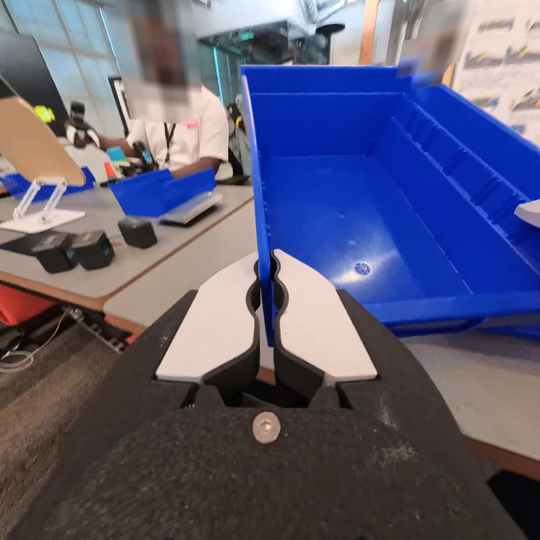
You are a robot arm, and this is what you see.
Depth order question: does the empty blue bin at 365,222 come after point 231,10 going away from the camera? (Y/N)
N
